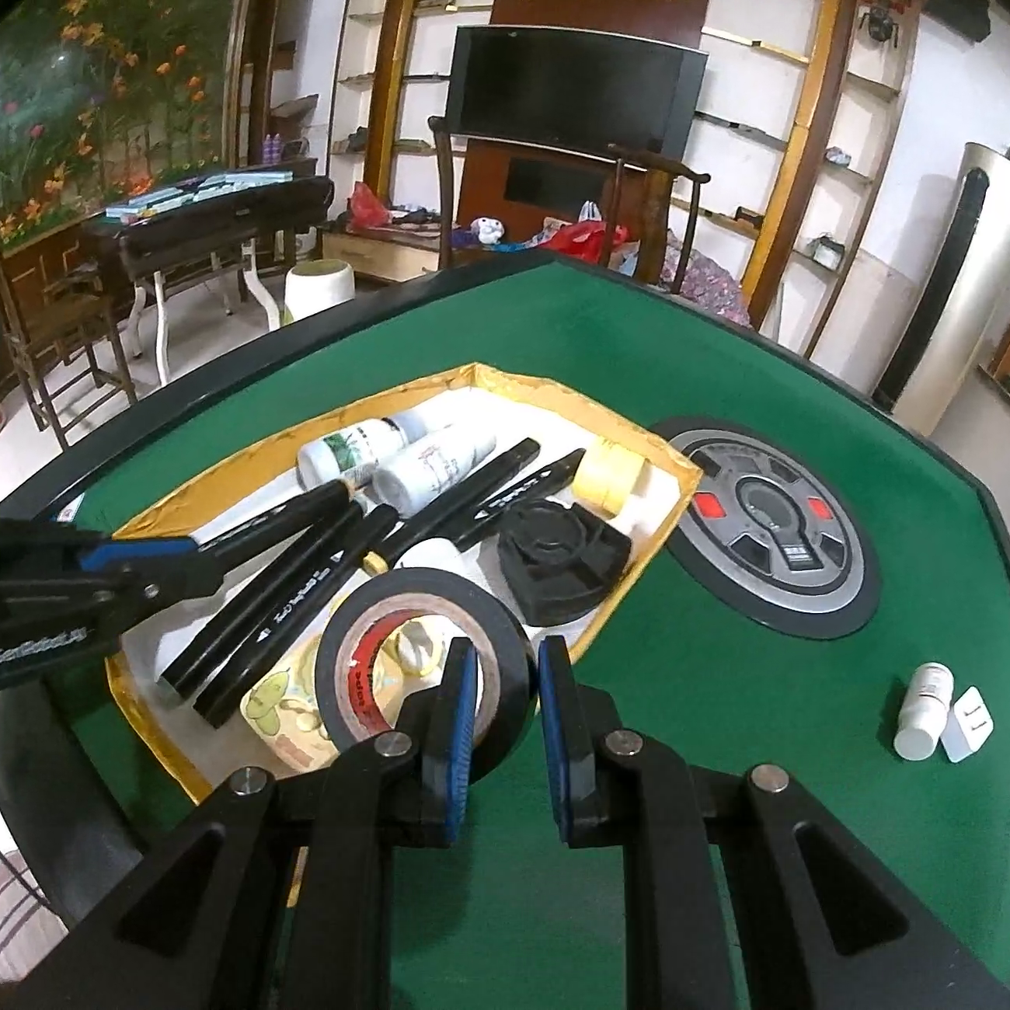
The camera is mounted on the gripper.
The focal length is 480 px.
Of the statements the black tape roll at (383, 604) is nearer or the bottle at (439, 461) is nearer, regarding closeness to the lens, which one is an error? Return JSON. -> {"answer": "the bottle is nearer"}
To move the black tape roll at (383, 604) onto the spot of the yellow tape roll at (607, 475) by the shortest path, which way does it go in the image, right or left? Return JSON. -> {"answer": "right"}
If the bottle at (439, 461) gets picked up only if it is not farther from the camera than the black tape roll at (383, 604), does the bottle at (439, 461) get picked up? Return JSON. -> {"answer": "no"}
Facing the camera, which way do I nudge the bottle at (439, 461) so it gets nearer the yellow tape roll at (607, 475), my right or left? Return JSON. -> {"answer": "left"}
